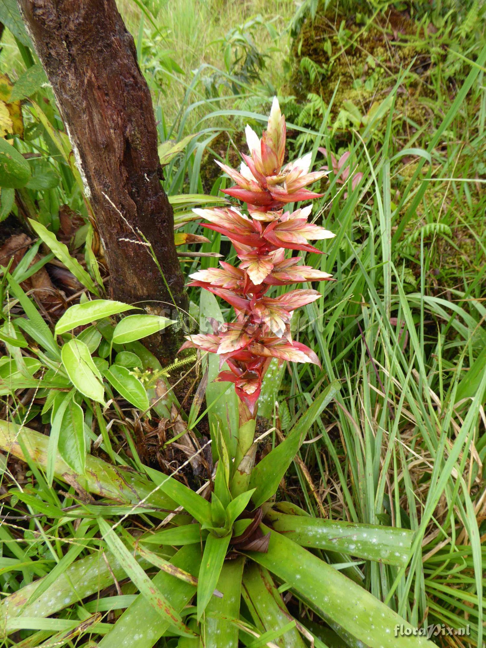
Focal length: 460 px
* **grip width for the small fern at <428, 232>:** 2.8 centimeters
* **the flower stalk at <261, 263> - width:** 16.1 centimeters
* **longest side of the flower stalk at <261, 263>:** 37.9 centimeters
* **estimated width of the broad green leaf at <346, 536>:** 4.2 centimeters
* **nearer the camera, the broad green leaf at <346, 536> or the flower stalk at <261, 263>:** the flower stalk
